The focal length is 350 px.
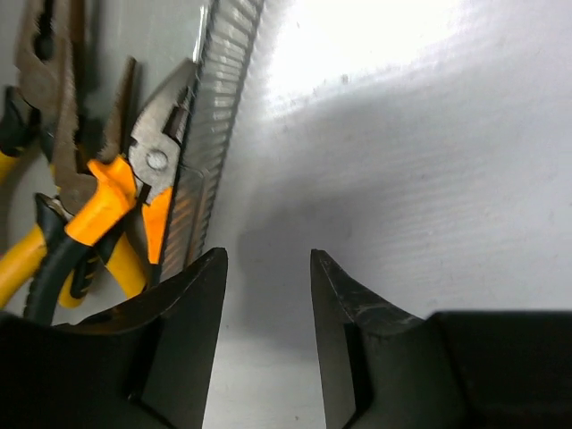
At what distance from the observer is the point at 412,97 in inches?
5.39

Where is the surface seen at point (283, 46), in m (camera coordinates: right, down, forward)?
(0.002, -0.068, 0.138)

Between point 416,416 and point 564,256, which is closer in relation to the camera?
point 416,416

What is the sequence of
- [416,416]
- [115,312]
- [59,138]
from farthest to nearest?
[59,138]
[115,312]
[416,416]

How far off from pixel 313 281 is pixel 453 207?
0.07 m

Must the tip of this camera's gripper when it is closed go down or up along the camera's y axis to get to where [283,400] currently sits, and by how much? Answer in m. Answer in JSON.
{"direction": "down", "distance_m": 0.087}

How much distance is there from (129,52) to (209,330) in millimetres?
119

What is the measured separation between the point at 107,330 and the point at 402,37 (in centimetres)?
13.5

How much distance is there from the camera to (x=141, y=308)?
83mm

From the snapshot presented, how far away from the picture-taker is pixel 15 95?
0.15 meters

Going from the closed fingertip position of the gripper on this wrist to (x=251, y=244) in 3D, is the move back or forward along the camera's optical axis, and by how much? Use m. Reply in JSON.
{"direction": "forward", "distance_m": 0.019}

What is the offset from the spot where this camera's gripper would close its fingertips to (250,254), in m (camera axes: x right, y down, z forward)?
(-0.009, 0.001, 0.021)

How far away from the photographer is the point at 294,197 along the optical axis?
6.22 inches

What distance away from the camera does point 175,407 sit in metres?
0.09

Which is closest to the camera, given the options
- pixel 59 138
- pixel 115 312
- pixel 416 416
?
pixel 416 416

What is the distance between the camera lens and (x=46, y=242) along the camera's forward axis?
5.91 inches

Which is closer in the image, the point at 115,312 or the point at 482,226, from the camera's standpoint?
the point at 115,312

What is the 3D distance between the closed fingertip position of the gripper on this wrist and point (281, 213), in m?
0.02

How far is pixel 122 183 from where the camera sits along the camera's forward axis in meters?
0.14

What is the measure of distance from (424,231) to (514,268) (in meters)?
0.04

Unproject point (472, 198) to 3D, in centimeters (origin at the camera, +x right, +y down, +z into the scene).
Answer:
(8.1, -0.8, 14.5)

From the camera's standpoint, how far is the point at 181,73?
0.14 m

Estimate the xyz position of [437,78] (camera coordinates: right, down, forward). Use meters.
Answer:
(0.061, -0.053, 0.133)

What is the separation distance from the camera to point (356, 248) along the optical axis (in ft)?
0.53

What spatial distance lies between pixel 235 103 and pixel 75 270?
0.10 metres

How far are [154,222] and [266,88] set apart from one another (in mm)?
72
